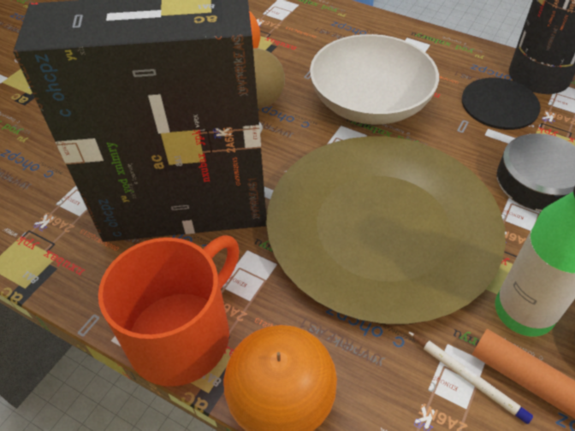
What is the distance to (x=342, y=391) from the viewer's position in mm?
442

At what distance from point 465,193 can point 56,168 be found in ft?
1.406

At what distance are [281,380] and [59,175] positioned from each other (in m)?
0.358

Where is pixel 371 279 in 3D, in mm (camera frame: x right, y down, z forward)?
(76, 58, 502)

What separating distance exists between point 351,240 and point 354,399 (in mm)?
152

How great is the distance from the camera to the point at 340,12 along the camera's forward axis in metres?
0.784

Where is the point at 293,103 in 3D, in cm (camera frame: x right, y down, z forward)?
(0.8, -13.2, 66.2)

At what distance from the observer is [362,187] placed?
1.874 ft

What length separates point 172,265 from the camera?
0.461 meters

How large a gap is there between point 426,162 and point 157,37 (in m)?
0.315

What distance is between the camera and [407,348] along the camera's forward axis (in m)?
0.463

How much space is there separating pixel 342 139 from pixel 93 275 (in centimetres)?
29.6

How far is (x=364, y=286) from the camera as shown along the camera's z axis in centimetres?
49.2

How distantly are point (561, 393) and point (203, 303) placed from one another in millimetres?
296

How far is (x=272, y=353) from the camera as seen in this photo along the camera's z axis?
0.382 meters

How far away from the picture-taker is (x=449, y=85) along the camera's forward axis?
26.74 inches

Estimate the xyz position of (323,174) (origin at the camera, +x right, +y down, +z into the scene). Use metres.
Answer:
(0.038, -0.042, 0.575)

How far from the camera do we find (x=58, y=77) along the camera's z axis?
39.2 centimetres
